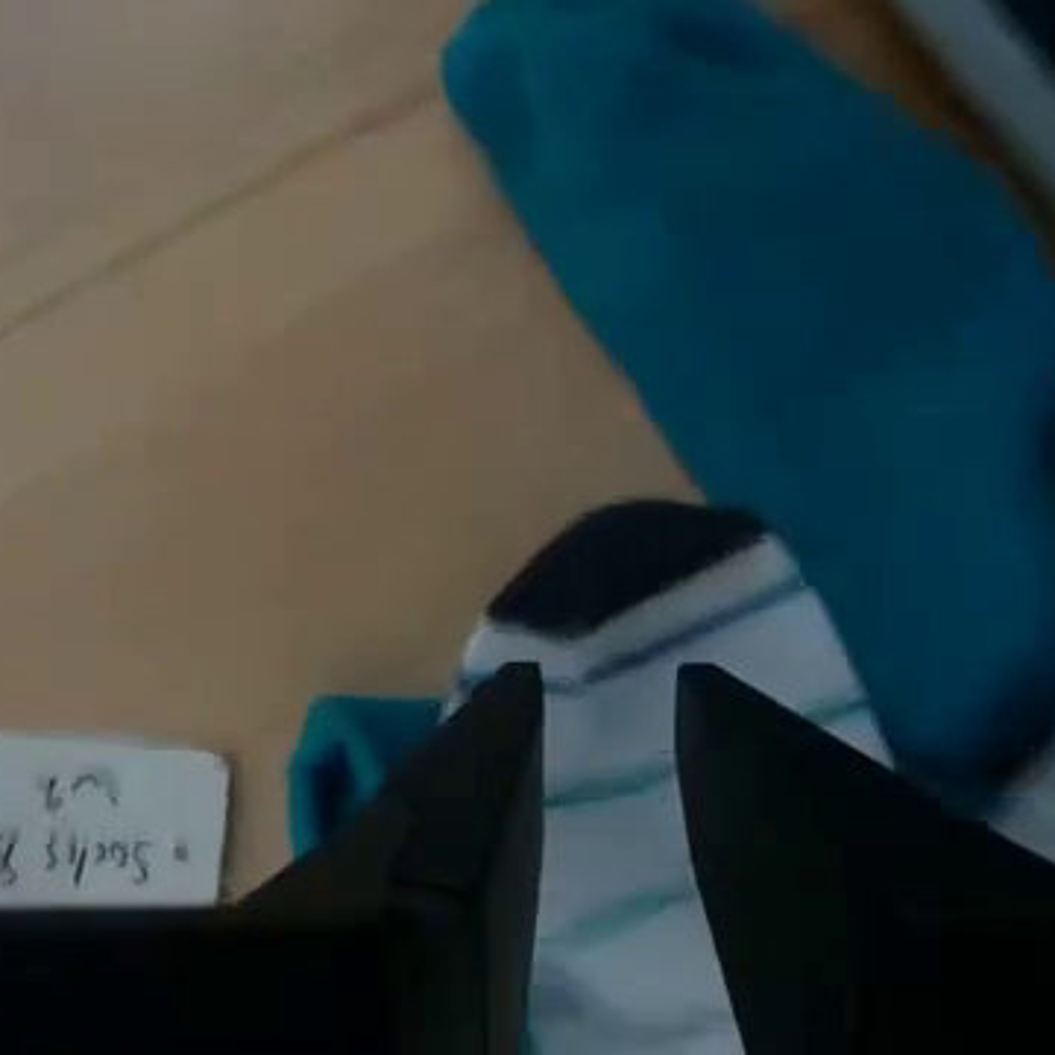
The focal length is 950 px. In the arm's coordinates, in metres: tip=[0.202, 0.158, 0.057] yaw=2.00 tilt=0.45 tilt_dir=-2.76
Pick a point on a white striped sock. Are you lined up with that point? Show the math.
White striped sock: at (605, 851)
Going straight down, the gripper lands at: (585, 684)
Offset right in the picture ≈ 0.003 m
Offset up in the picture ≈ -0.027 m
Picture right, in the arm's axes = (cos(yaw), sin(yaw)) = (cos(2.00), sin(2.00)) = (-0.416, 0.909)
Picture up, in the arm's axes = (-sin(yaw), cos(yaw)) = (-0.909, -0.416)
Move = offset right × picture right + offset up × picture up = 0.003 × (-0.416, 0.909) + (-0.027) × (-0.909, -0.416) = (0.023, 0.014) m
New position = tip + move = (0.202, 0.158) + (0.023, 0.014) = (0.225, 0.172) m
Length of the move = √(0.023² + 0.014²) = 0.027 m
Lined up (within 0.02 m)? 0.027 ≥ 0.02, so no
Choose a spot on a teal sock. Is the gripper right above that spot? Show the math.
Teal sock: at (813, 323)
Going straight down, the gripper lands at: (585, 684)
Offset right in the picture ≈ 0.040 m
Offset up in the picture ≈ 0.060 m
Picture right, in the arm's axes = (cos(yaw), sin(yaw)) = (cos(2.00), sin(2.00)) = (-0.416, 0.909)
Picture up, in the arm's axes = (-sin(yaw), cos(yaw)) = (-0.909, -0.416)
Move = offset right × picture right + offset up × picture up = 0.040 × (-0.416, 0.909) + 0.060 × (-0.909, -0.416) = (-0.071, 0.011) m
New position = tip + move = (0.202, 0.158) + (-0.071, 0.011) = (0.131, 0.169) m
Length of the move = √((-0.071)² + 0.011²) = 0.072 m
Lined up (within 0.02 m)? 0.072 ≥ 0.02, so no
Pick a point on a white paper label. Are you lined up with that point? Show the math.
White paper label: at (98, 822)
Going straight down, the gripper lands at: (585, 684)
Offset right in the picture ≈ -0.082 m
Offset up in the picture ≈ -0.024 m
Picture right, in the arm's axes = (cos(yaw), sin(yaw)) = (cos(2.00), sin(2.00)) = (-0.416, 0.909)
Picture up, in the arm's axes = (-sin(yaw), cos(yaw)) = (-0.909, -0.416)
Move = offset right × picture right + offset up × picture up = -0.082 × (-0.416, 0.909) + (-0.024) × (-0.909, -0.416) = (0.056, -0.065) m
New position = tip + move = (0.202, 0.158) + (0.056, -0.065) = (0.258, 0.093) m
Length of the move = √(0.056² + (-0.065)²) = 0.086 m
Lined up (within 0.02 m)? 0.086 ≥ 0.02, so no
